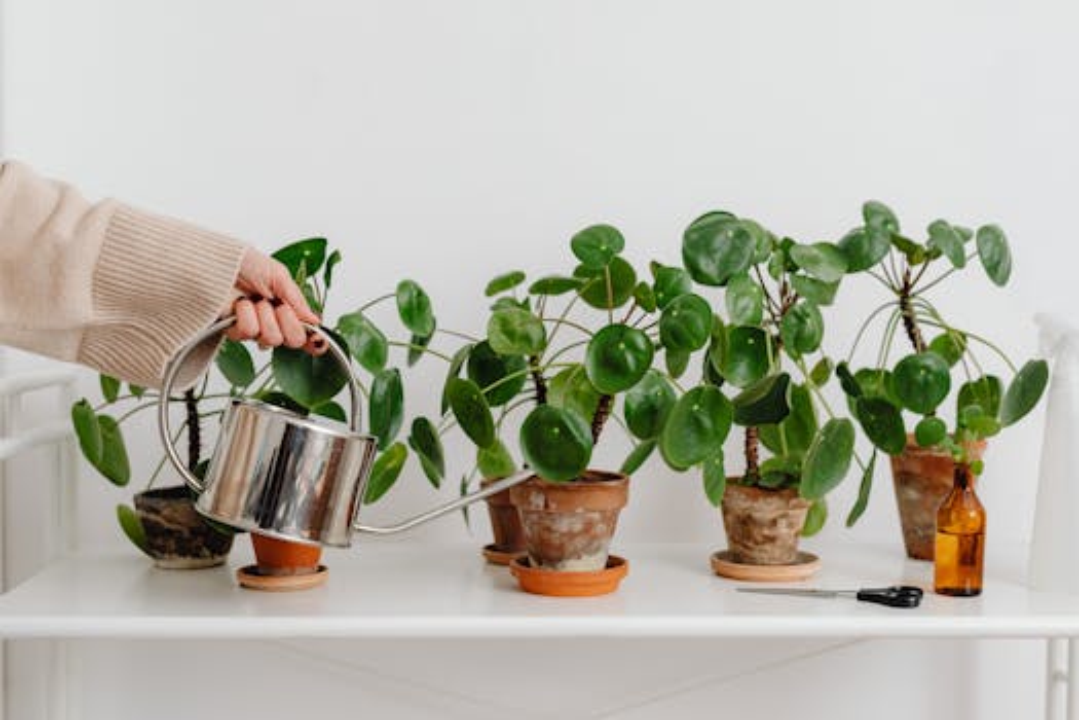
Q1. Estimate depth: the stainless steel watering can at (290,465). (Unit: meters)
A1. The stainless steel watering can at (290,465) sits 1.863 m from the camera.

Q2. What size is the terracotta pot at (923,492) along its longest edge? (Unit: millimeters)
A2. The real-world length of the terracotta pot at (923,492) comes to approximately 123 mm.

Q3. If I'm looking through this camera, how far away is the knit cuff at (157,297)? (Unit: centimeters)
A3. Looking through the camera, the knit cuff at (157,297) is about 188.3 cm away.

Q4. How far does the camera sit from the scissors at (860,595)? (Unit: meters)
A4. The estimated depth of the scissors at (860,595) from the camera is 2.083 m.

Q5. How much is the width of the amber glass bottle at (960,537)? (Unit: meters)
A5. The amber glass bottle at (960,537) is roughly 0.048 m across.

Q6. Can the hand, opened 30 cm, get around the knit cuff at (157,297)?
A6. Yep.

